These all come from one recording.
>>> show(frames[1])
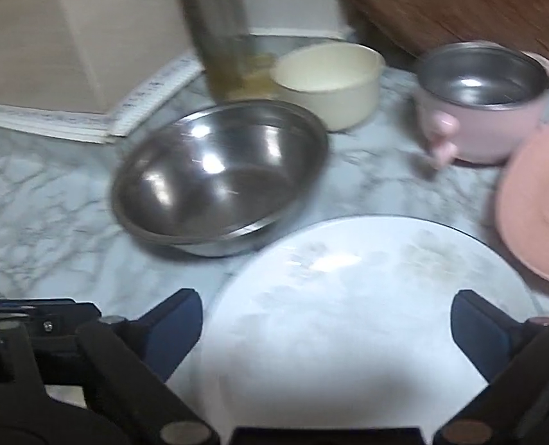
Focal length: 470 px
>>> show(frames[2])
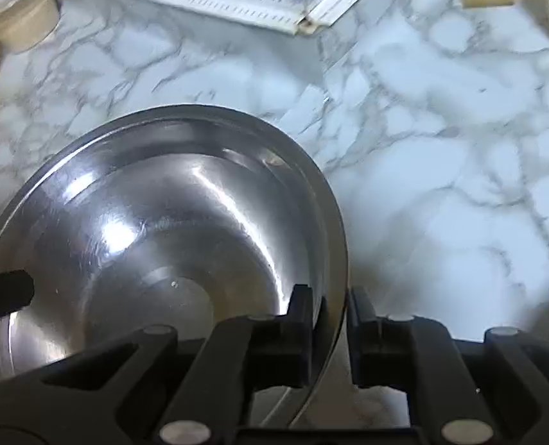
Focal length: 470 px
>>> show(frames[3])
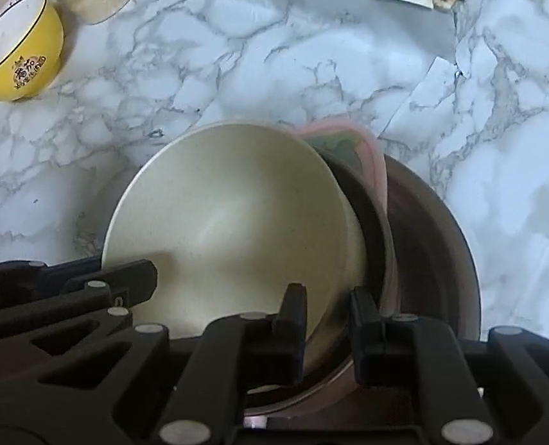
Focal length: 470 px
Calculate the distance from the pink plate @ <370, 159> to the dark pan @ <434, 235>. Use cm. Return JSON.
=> {"result_cm": 4.4}
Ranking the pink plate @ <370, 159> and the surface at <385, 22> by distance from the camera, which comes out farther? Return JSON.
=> {"result": "surface at <385, 22>"}
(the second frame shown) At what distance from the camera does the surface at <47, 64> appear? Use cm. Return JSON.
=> {"result_cm": 45.9}
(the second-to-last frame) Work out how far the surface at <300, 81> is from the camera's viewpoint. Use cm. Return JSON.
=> {"result_cm": 32.4}
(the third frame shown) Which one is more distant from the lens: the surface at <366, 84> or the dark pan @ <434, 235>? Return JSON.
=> {"result": "surface at <366, 84>"}
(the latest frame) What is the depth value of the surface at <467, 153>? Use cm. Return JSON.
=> {"result_cm": 27.0}
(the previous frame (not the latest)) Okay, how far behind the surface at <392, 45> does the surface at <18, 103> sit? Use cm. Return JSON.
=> {"result_cm": 10.4}
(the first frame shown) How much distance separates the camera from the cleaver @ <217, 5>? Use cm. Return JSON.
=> {"result_cm": 51.5}
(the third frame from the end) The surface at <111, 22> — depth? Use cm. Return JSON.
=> {"result_cm": 42.0}
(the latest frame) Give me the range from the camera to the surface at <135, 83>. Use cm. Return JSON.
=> {"result_cm": 41.6}
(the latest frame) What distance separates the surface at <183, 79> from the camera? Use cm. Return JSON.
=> {"result_cm": 39.1}
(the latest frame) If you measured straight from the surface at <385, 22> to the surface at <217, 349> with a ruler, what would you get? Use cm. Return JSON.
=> {"result_cm": 28.8}
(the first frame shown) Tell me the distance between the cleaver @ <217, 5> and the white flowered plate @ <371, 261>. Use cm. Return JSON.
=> {"result_cm": 36.5}
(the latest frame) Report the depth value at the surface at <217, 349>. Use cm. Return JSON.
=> {"result_cm": 8.7}
